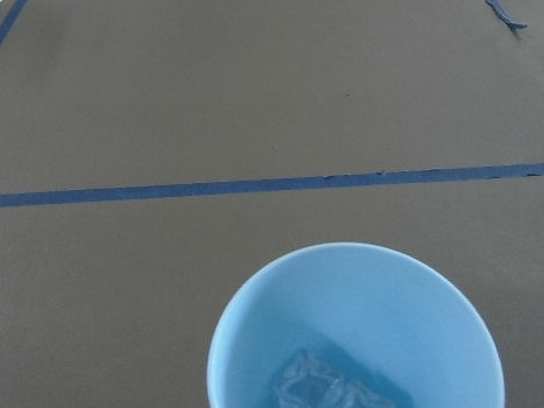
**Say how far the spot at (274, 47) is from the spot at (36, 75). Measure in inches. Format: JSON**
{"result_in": 6.8}

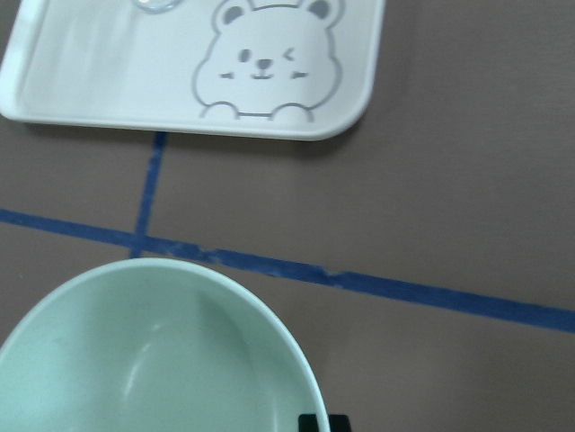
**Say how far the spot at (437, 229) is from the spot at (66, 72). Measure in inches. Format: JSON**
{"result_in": 12.2}

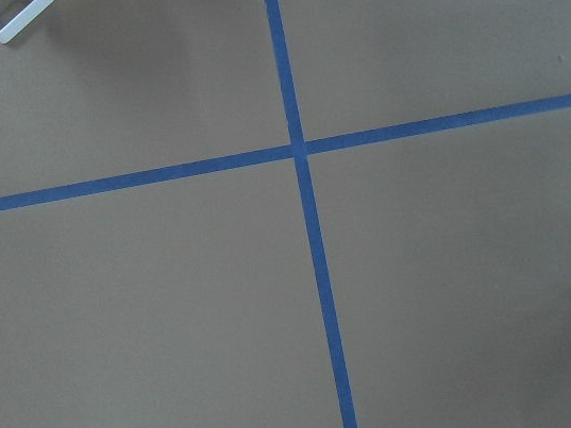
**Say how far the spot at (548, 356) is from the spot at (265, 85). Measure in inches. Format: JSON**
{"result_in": 11.5}

